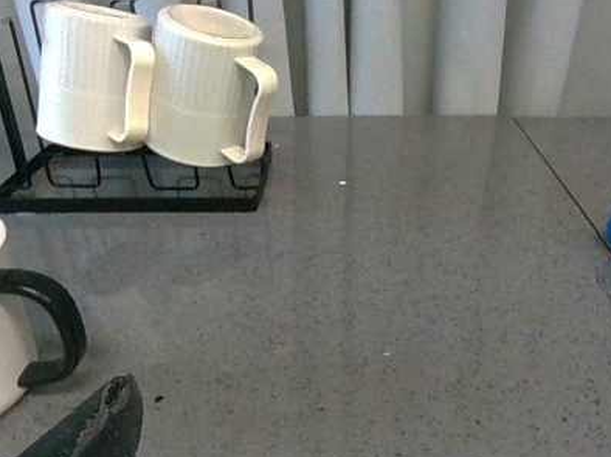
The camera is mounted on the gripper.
Which is nearest the camera out of point [225, 321] and point [334, 228]?

point [225, 321]

Work out how far point [425, 304] is from the camera's viewpoint. (in m) Just the number.

0.390

Could you check which is nearer to the camera, point [407, 41] or point [332, 292]?

point [332, 292]

Checking: how far is point [476, 219] from my camera right now (m)? Just the number.

0.489

What depth would a depth sensor at the camera report for point [233, 20] (m)? Just the number.

0.462

